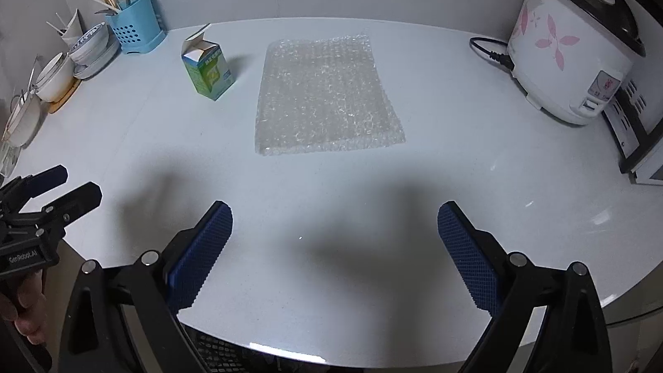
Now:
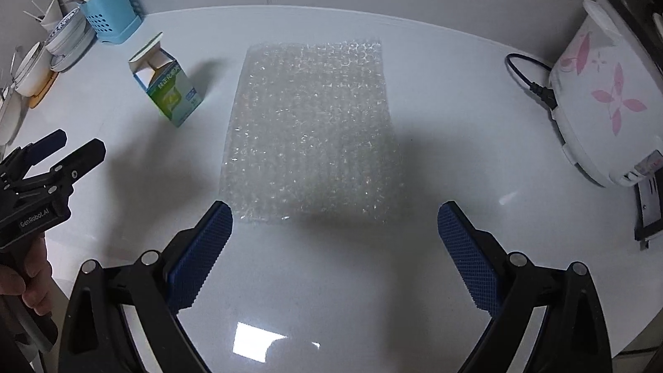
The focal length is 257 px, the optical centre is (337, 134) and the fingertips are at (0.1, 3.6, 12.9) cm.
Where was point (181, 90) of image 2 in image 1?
[220, 70]
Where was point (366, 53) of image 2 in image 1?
[359, 44]
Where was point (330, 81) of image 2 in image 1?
[334, 65]
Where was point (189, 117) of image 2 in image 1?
[224, 93]
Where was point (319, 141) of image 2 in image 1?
[330, 105]
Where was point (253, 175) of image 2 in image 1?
[281, 132]
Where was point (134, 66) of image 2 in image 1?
[185, 47]
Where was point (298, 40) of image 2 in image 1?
[307, 37]
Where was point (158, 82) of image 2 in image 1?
[205, 59]
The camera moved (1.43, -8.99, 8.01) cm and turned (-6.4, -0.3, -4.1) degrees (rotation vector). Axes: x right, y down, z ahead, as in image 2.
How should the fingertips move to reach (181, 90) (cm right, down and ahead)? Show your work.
Same point in image 1: (220, 70)
Lens distortion: noticeable, but triangulation still works here
With the camera's turn undone = (220, 70) rotated by (6.4, 0.3, 4.1) degrees = (223, 30)
Parallax in y = 30 - 90 = -60 px
Pixels from centre = 30 - 134 = -104 px
Depth = (focal length * move down - pixels from centre * move ahead) / parallax = (257 * (-8.99) - (-104) * 8.01) / (-60) = (-2310.43 - (-833.04)) / (-60) = -1477.39 / (-60) = 24.6 cm
Right of the camera ≈ -17.4 cm
Down from the camera ≈ -4.9 cm
From the fingertips = (right, down, depth) - fingertips = (-17.4, -4.9, 24.6) - (0.1, 3.6, 12.9) = (-17.5, -8.5, 11.7) cm
Is that point where the fingertips would close? no
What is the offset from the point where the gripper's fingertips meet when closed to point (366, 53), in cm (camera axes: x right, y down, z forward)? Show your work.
Same point in image 1: (359, 44)
Lens distortion: small
With the camera's turn undone = (359, 44) rotated by (6.4, 0.3, 4.1) degrees = (369, 12)
Parallax in y = 12 - 53 = -41 px
Pixels from centre = 12 - 134 = -122 px
Depth = (focal length * move down - pixels from centre * move ahead) / parallax = (257 * (-8.99) - (-122) * 8.01) / (-41) = (-2310.43 - (-977.22)) / (-41) = -1333.21 / (-41) = 32.5 cm
Right of the camera ≈ 3.8 cm
Down from the camera ≈ -10.6 cm
From the fingertips = (right, down, depth) - fingertips = (3.8, -10.6, 32.5) - (0.1, 3.6, 12.9) = (3.7, -14.2, 19.6) cm
Is that point where the fingertips would close? no
